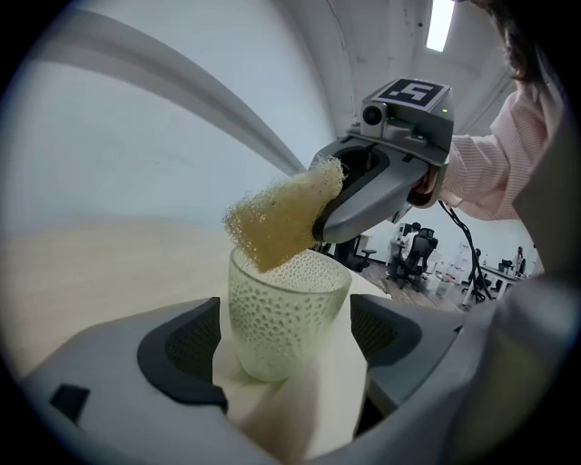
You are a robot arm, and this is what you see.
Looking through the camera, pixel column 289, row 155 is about 49.7in away.
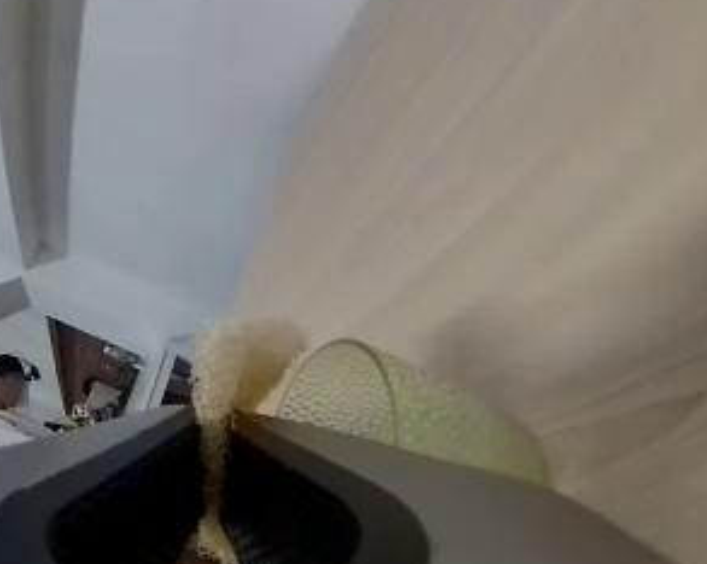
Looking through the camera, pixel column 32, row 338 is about 71.4in away.
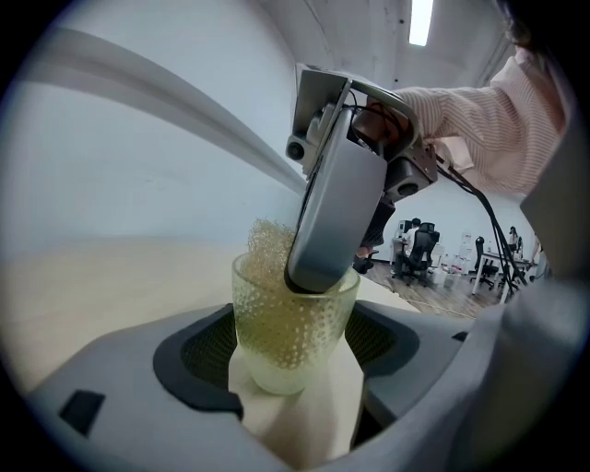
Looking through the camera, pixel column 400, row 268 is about 83.2in away.
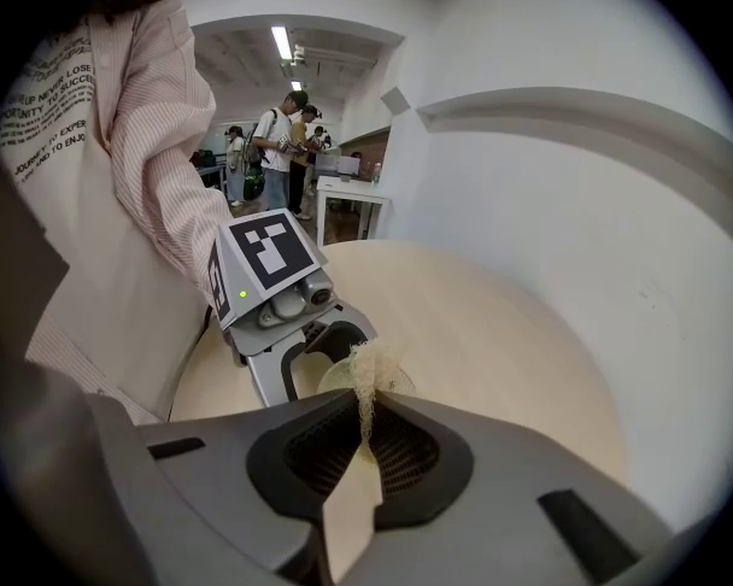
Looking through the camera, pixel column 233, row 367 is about 8.2in away.
